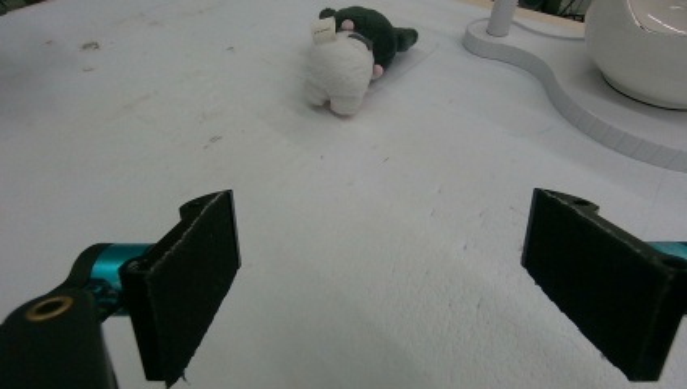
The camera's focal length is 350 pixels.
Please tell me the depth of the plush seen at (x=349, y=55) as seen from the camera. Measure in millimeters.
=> About 239 mm.
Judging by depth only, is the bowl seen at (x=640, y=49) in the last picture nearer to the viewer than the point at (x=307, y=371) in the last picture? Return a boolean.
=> False
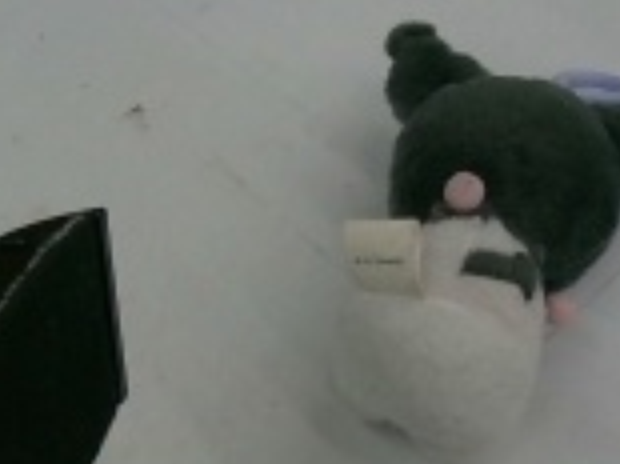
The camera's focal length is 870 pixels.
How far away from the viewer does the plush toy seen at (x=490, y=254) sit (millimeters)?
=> About 191 mm.
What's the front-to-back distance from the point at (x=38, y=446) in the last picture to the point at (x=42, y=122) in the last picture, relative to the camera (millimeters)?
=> About 234 mm.
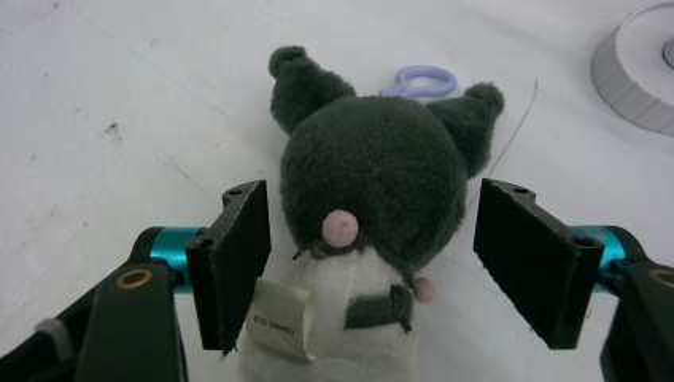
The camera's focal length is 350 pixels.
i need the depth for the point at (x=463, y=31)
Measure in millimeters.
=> About 174 mm.
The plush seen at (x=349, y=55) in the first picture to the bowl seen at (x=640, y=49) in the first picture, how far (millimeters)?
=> About 186 mm.
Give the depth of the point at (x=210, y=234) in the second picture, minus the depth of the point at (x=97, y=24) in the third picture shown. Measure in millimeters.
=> 66 mm.
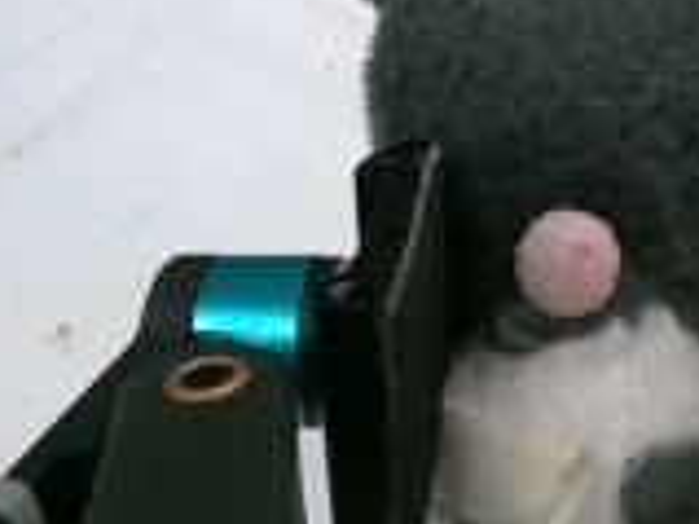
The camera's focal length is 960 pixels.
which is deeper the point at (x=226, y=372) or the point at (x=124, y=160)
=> The point at (x=124, y=160).
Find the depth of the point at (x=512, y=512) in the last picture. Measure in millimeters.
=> About 78 mm.
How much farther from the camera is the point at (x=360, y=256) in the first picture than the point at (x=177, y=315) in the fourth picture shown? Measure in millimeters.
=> 104 mm.
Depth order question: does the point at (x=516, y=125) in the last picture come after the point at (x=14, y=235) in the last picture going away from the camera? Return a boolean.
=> False
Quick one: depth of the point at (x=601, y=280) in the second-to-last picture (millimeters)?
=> About 68 mm.
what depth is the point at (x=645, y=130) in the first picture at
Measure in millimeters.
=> About 231 mm.
